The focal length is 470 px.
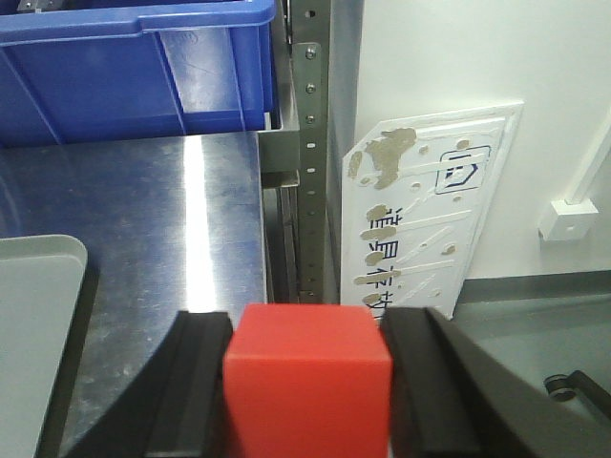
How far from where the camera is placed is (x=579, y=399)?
1076 millimetres

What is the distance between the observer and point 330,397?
0.295 feet

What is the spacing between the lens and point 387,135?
78.3 centimetres

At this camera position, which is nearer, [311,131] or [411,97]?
[311,131]

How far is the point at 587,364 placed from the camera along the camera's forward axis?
1.132 meters

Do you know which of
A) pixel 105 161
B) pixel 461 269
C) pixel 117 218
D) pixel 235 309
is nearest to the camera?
pixel 235 309

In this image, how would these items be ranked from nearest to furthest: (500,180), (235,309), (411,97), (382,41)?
(235,309) < (382,41) < (411,97) < (500,180)

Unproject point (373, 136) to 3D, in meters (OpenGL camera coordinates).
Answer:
(0.113, 0.121, -0.779)

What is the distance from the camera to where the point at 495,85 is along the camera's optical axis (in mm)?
764

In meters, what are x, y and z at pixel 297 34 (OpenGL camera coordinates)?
(-0.009, 0.216, -0.587)

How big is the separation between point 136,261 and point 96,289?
3.6 centimetres

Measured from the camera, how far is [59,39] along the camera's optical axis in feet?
1.339

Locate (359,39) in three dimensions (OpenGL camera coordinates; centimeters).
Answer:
(7.9, 24.7, -68.8)

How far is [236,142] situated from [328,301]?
27.04 inches

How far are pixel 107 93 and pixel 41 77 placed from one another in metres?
0.057

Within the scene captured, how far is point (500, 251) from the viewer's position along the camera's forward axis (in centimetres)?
109.3

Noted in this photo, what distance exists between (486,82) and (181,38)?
1.697ft

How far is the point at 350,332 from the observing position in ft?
0.323

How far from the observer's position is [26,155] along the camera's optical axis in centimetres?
49.2

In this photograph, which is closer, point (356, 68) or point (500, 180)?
point (356, 68)

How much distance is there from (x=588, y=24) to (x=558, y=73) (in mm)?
82

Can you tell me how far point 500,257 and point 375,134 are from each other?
534mm

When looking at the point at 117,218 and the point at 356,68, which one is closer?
the point at 117,218
